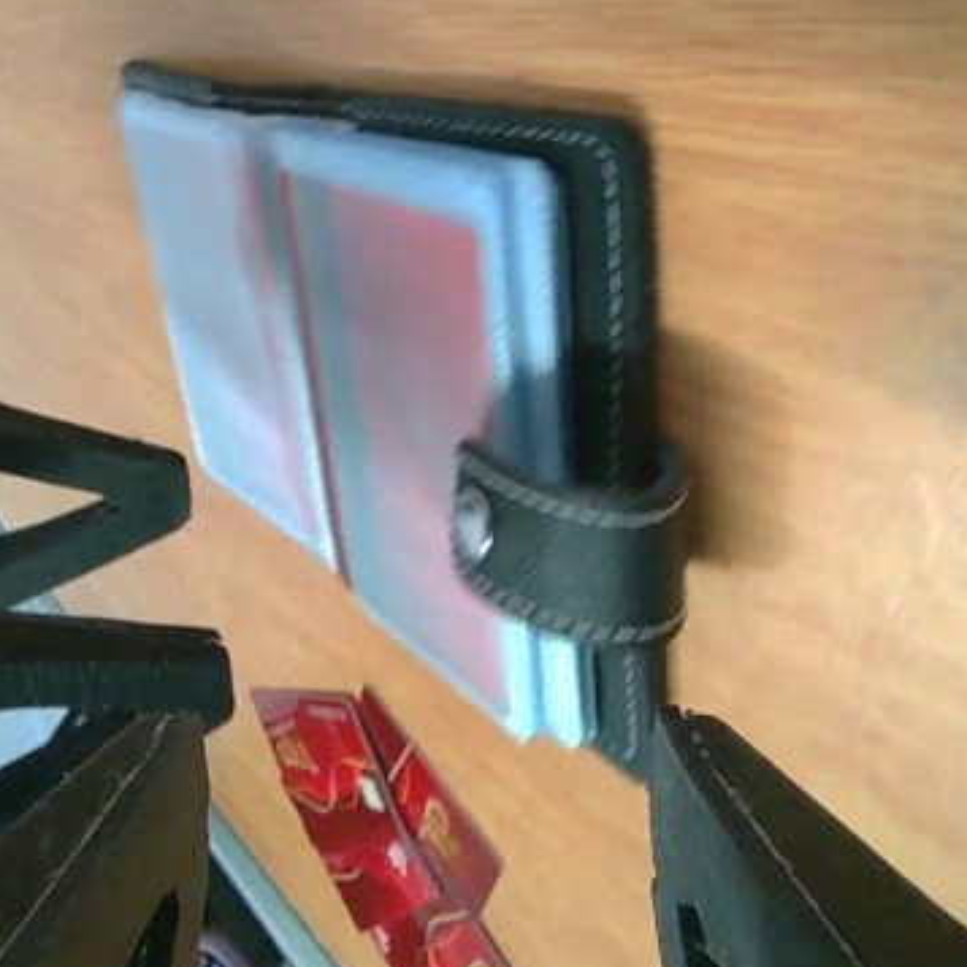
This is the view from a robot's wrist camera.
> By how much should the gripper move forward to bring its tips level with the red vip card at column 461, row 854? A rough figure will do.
10 cm
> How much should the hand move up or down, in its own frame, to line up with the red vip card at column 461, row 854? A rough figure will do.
down 13 cm
